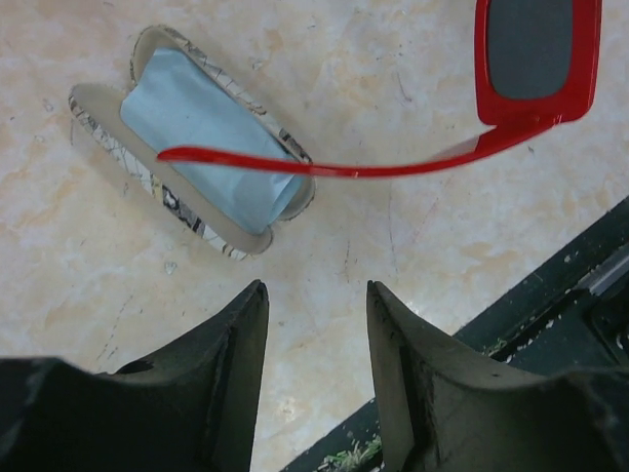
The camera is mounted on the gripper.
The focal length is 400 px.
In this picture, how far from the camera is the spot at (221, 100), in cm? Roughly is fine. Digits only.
27

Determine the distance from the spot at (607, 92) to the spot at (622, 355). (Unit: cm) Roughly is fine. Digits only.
24

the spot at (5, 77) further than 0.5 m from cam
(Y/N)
N.

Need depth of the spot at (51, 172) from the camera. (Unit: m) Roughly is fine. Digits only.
0.28

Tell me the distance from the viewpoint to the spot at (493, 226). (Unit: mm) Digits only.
335

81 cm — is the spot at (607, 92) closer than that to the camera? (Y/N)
Y.

